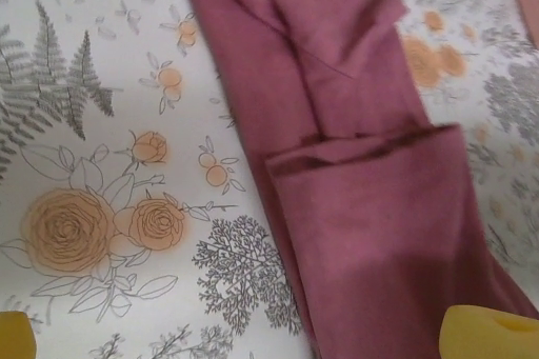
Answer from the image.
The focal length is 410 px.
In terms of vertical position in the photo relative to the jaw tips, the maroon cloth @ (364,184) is further up.
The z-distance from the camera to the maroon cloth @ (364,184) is 228 mm.
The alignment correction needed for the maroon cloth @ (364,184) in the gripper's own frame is 73 mm right and 31 mm down.
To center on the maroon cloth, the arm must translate right.
